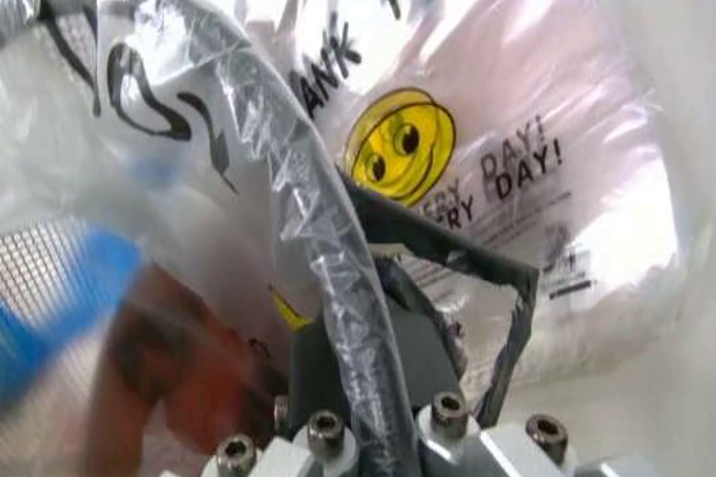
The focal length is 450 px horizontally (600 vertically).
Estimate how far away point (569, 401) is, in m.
0.38
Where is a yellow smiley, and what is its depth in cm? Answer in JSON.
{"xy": [402, 141], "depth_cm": 36.5}
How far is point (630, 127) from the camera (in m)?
0.27
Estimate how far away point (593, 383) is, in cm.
36.3
